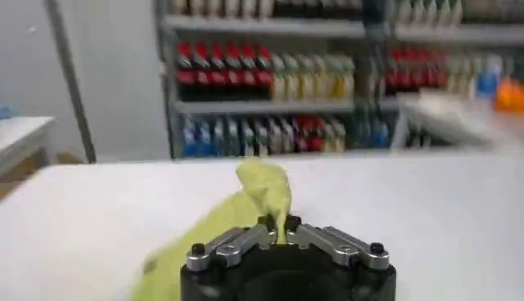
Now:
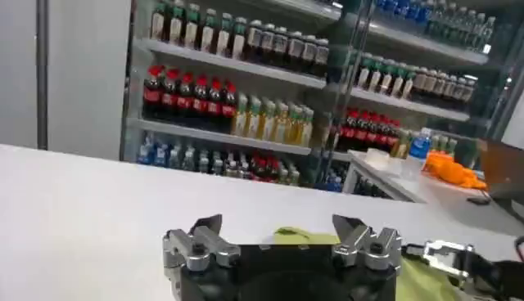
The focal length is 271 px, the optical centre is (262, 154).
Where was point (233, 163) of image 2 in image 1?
[277, 132]
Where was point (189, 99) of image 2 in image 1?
[224, 73]
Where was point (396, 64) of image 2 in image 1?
out of view
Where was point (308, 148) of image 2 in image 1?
[352, 102]
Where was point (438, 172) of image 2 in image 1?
[507, 105]
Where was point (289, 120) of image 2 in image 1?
[328, 75]
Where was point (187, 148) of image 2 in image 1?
[230, 123]
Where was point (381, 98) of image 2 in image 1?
[428, 31]
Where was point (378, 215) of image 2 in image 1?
[470, 170]
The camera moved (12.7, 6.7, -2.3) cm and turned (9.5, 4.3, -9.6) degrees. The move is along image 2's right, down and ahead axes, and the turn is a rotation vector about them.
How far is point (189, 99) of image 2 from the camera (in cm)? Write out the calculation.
In image 1: (224, 73)
Lens distortion: small
Without the rotation = (224, 73) rotated by (-9.5, -4.3, 9.6) degrees = (215, 113)
Disparity in x = 215 − 189 = 26 px
Pixels from centre = 215 − 262 = -47 px
Depth = (focal length × move right − pixels from centre × move ahead) ÷ disparity = (271 × 12.7 − (-47) × (-2.3)) ÷ 26 = (3441.7 − 108.1) ÷ 26 = 3333.6 ÷ 26 = 128.2 cm
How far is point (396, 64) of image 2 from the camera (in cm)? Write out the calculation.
In image 1: out of view, so can't triangulate
Depth ≈ 148.8 cm
